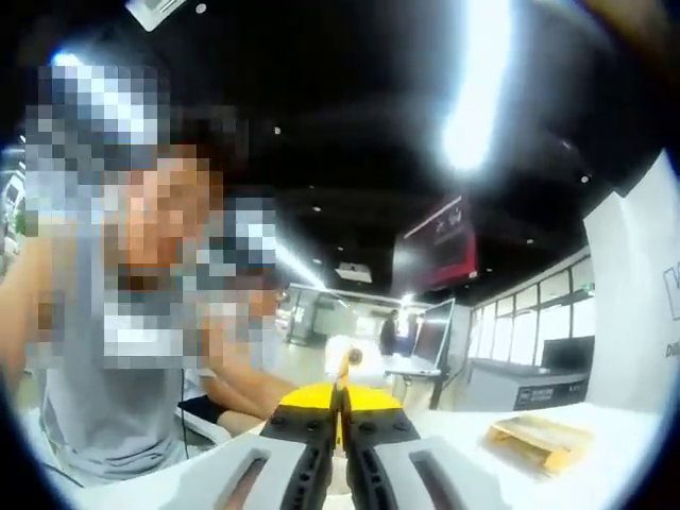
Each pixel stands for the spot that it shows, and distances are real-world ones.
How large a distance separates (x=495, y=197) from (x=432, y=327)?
2.090 metres

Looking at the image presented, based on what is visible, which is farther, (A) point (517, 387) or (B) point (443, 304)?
(A) point (517, 387)

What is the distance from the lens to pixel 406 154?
6.244ft

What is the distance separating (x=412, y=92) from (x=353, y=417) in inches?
80.68

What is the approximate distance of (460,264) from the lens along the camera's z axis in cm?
62.6

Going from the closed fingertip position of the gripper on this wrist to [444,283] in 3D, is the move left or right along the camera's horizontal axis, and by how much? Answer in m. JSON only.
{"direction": "right", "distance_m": 0.335}

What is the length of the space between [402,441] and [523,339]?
15.664ft

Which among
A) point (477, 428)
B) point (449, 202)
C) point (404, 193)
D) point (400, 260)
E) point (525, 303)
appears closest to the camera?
point (477, 428)

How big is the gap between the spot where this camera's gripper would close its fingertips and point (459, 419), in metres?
0.608

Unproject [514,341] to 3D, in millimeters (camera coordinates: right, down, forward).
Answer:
(3460, 1305, 3333)

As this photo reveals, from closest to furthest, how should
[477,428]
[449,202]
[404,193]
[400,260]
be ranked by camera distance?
[477,428] < [449,202] < [400,260] < [404,193]

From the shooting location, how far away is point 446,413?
53.9 centimetres

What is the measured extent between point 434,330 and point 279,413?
0.806m

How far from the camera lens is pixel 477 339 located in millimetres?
4386

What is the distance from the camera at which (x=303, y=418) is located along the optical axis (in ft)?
0.238

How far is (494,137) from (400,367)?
204.9cm

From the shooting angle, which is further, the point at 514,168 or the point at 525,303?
the point at 525,303

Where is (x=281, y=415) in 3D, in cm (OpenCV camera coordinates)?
(-2.3, 5.4, 7.1)

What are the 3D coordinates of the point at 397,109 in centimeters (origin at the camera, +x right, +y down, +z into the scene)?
(48.2, -143.1, 147.8)

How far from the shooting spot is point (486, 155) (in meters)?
1.557

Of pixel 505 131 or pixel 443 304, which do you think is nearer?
pixel 443 304

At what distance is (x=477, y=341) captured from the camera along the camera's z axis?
4373mm

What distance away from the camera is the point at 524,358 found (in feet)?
9.505

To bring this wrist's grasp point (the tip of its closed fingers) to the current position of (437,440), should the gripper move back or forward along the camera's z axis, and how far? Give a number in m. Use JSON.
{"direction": "back", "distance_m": 0.076}

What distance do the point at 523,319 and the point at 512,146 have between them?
3464 millimetres

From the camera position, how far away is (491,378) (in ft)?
5.953

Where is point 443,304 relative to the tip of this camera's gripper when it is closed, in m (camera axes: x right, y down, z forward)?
(0.364, 0.048, 0.631)
